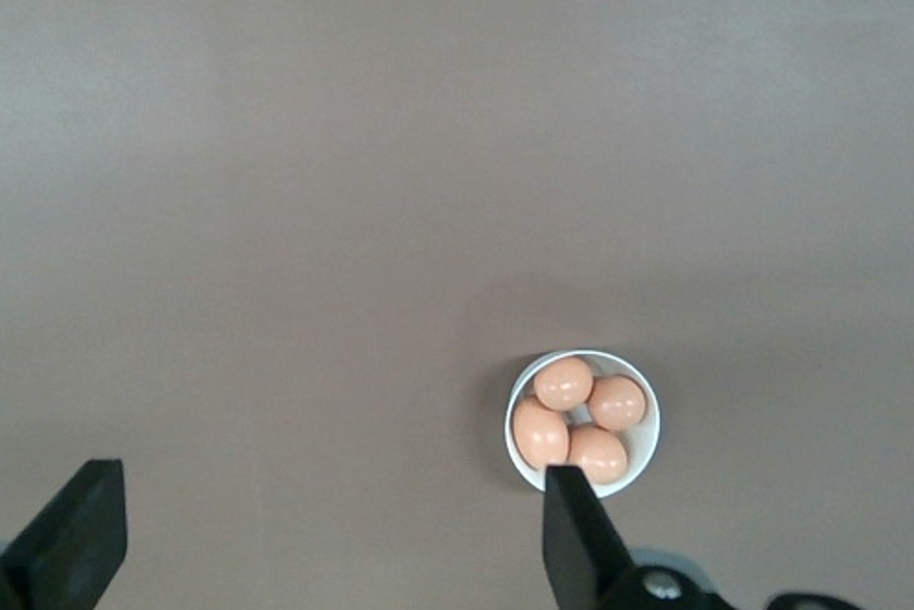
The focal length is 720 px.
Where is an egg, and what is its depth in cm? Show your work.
Position in the image: (564, 382)
Endpoints: (538, 398), (589, 372)
Size in pixels = √((589 − 538)² + (398 − 372)²) = 57 px
True size ≈ 4.4 cm
Distance from the camera = focal length × true size ÷ size in pixels = 720 × 4.4 ÷ 57 = 55.6 cm
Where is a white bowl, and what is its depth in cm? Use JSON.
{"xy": [638, 439], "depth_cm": 54.6}
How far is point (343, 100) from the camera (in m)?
0.560
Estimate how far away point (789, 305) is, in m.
0.579
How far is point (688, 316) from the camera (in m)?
0.579
